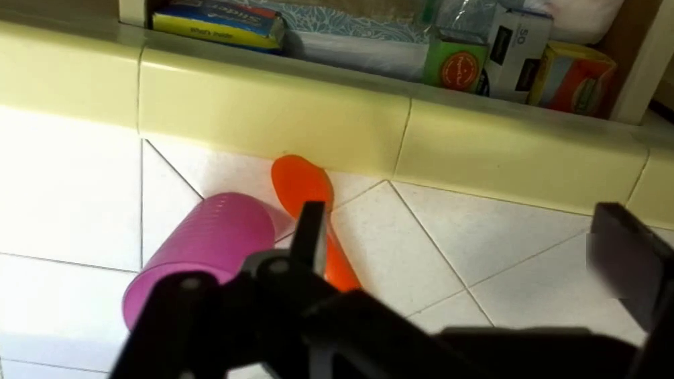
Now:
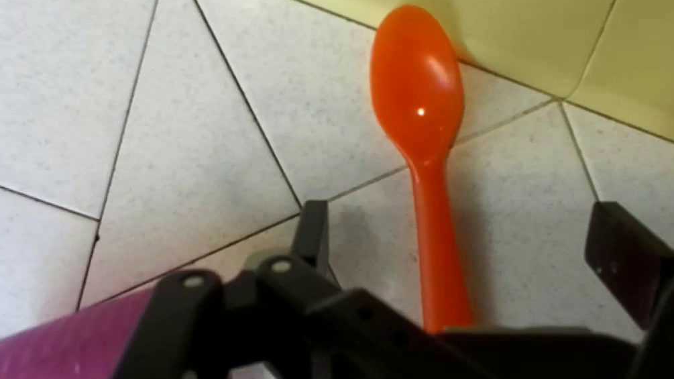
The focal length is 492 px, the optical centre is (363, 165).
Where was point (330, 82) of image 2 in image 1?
[253, 188]
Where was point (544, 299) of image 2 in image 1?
[402, 278]
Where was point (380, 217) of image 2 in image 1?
hidden
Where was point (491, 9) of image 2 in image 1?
[335, 143]
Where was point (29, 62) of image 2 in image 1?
[78, 201]
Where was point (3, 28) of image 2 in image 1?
[57, 187]
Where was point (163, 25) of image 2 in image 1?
[149, 172]
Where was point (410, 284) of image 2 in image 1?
hidden
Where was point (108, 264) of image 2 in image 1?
hidden
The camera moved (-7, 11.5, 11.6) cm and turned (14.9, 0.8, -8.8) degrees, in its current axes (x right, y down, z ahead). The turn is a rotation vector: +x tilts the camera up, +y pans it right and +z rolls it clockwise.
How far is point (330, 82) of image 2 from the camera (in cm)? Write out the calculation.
Same point in image 1: (253, 188)
Lens distortion: small
With the camera's turn undone = (253, 188) rotated by (-14.9, -0.8, 8.8) degrees = (228, 302)
Shift in y = 302 - 82 = 220 px
Pixels from centre = 302 - 165 = 137 px
Depth = (focal length * move down - pixels from centre * move ahead) / shift = (492 * 11.5 - 137 * 11.6) / 220 = (5658 - 1589.2) / 220 = 4068.8 / 220 = 18.5 cm
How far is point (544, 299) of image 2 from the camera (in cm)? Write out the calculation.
Same point in image 1: (402, 278)
Lens distortion: small
With the camera's turn undone = (402, 278) rotated by (-14.9, -0.8, 8.8) degrees = (369, 429)
Shift in x = 369 - 544 = -175 px
Pixels from centre = 369 - 363 = 6 px
Depth = (focal length * move right - pixels from centre * move ahead) / shift = (492 * (-7) - 6 * 11.6) / (-175) = (-3444 - 69.6) / (-175) = -3513.6 / (-175) = 20.1 cm
